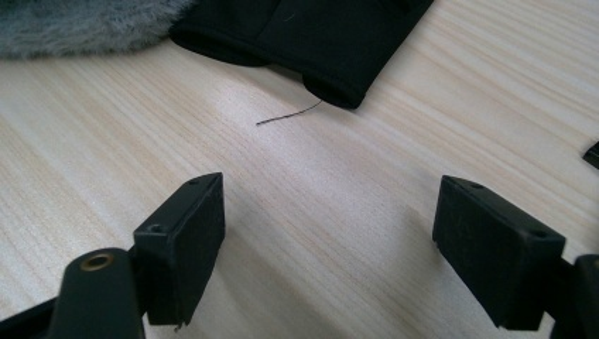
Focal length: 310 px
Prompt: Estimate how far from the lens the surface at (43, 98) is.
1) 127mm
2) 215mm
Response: 1) 127mm

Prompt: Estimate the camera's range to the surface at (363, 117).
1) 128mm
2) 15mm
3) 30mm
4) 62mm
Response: 1) 128mm

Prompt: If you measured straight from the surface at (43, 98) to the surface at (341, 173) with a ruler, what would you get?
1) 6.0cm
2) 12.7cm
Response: 2) 12.7cm

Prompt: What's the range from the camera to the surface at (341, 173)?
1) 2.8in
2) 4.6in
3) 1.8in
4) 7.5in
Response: 2) 4.6in

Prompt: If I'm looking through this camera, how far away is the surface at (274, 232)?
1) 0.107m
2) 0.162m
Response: 1) 0.107m

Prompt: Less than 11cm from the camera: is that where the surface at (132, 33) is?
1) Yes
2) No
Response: 2) No

